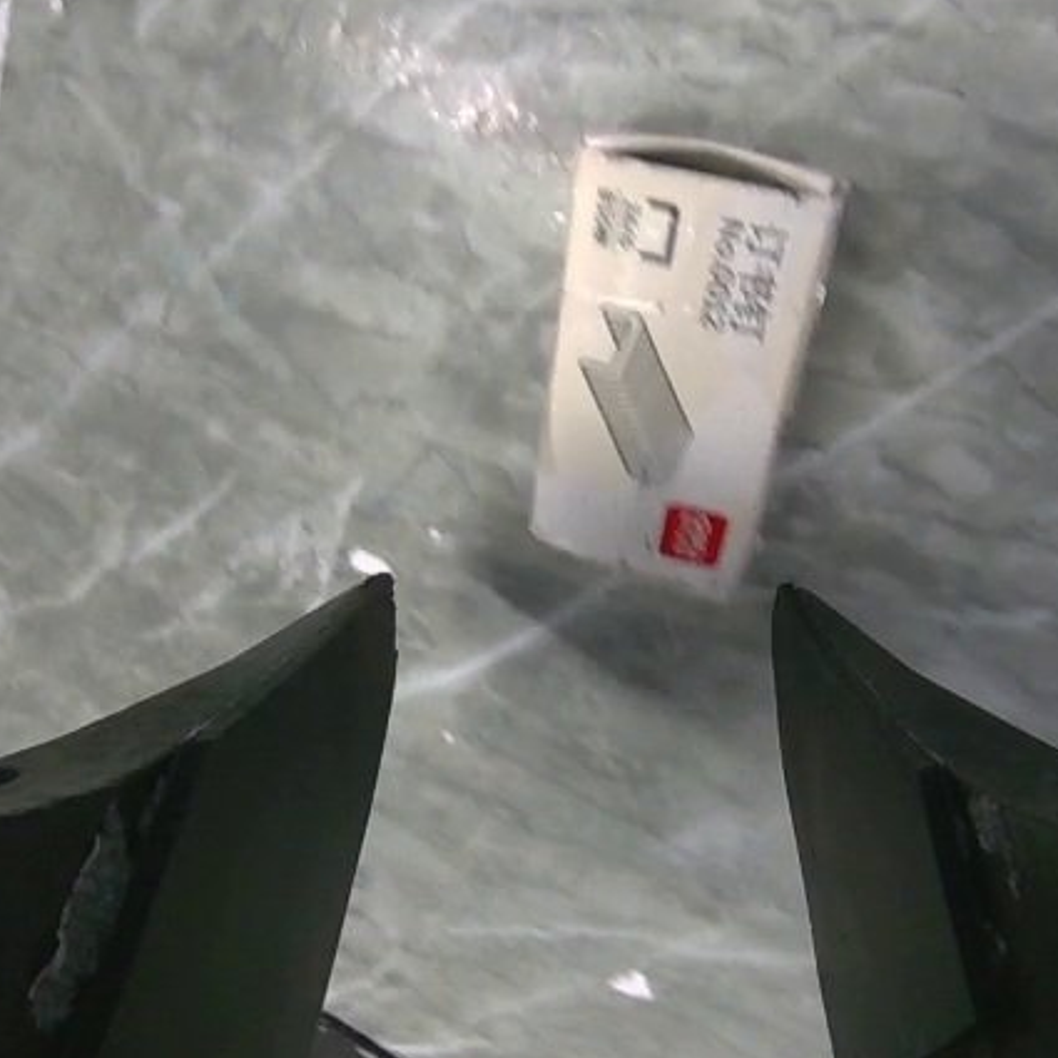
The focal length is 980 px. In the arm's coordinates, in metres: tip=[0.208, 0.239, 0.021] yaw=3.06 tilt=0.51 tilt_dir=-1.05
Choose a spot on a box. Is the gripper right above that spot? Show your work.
Box: at (700, 240)
Spot straight below the gripper: (602, 572)
Gap right in the picture ~ 0.018 m
Gap up in the picture ~ 0.059 m
Picture right, in the arm's axes = (cos(yaw), sin(yaw)) = (cos(3.06), sin(3.06)) = (-0.997, 0.082)
Picture up, in the arm's axes = (-sin(yaw), cos(yaw)) = (-0.082, -0.997)
Move = gap right * picture right + gap up * picture up = 0.018 * (-0.997, 0.082) + 0.059 * (-0.082, -0.997) = (-0.023, -0.057) m
Target = tip + move = (0.208, 0.239) + (-0.023, -0.057) = (0.185, 0.182) m
Length of the move = sqrt((-0.023)**2 + (-0.057)**2) = 0.061 m
Lined up (within 0.02 m)? 0.061 >= 0.02, so no
